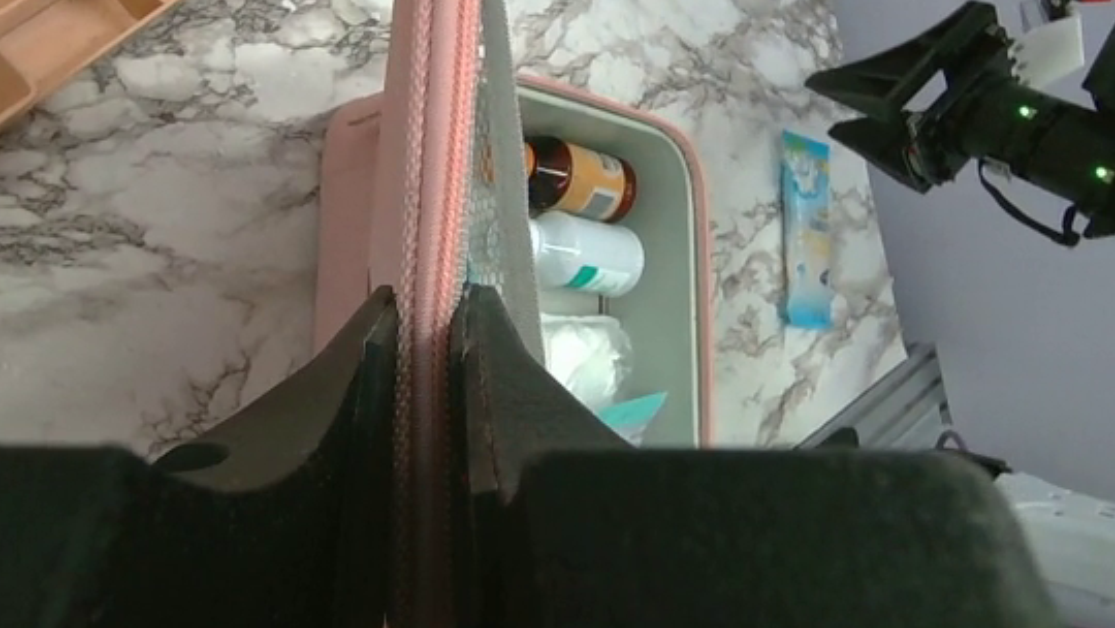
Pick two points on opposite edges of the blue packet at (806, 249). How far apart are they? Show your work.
Real size ~ 17.5 cm
Endpoints: (804, 136), (809, 326)
Apparent size = sqrt((809 - 804)**2 + (326 - 136)**2) = 190 px
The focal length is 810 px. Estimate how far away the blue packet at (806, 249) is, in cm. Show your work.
Distance from the camera = focal length * real size / apparent size = 810 * 17.5 / 190 = 74.6 cm
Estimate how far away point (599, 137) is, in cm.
48.8
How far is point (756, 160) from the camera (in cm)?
70.9
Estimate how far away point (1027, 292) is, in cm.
79.5
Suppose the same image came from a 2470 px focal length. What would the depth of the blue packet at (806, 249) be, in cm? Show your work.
Distance from the camera = focal length * real size / apparent size = 2470 * 17.5 / 190 = 227.5 cm
